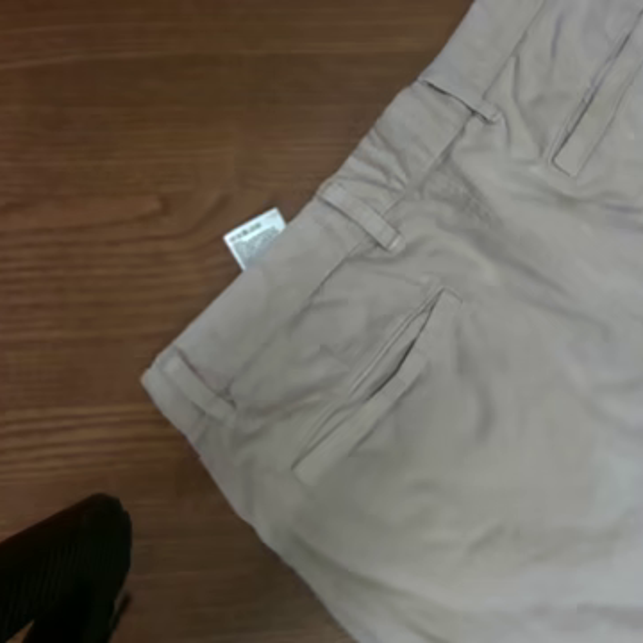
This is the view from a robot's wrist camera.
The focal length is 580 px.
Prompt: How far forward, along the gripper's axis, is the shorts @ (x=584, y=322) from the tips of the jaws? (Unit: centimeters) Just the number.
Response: 26.6

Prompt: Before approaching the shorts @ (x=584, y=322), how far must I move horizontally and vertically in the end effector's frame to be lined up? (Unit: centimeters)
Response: 11.4 right, then 9.2 down

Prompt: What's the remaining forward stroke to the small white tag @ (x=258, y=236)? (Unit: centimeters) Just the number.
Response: 27.1

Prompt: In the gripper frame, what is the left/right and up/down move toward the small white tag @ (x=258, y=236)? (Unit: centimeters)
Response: 9.2 left, then 3.7 down

